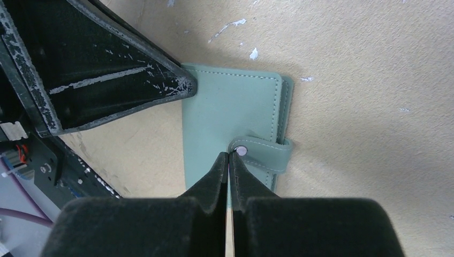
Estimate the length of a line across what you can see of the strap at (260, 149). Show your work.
Actual span ≈ 3.9 cm
Opposite edges: (231, 141), (289, 158)
Span in pixels = √((289 - 231)² + (158 - 141)²) = 60 px
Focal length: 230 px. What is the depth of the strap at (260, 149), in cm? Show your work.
Depth = focal length · actual span / span in pixels = 230 · 3.9 / 60 = 14.9 cm
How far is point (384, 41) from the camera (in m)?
0.12
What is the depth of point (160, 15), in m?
0.17
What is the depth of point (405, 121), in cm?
12.8
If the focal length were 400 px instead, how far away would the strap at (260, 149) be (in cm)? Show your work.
Depth = focal length · actual span / span in pixels = 400 · 3.9 / 60 = 26.0 cm
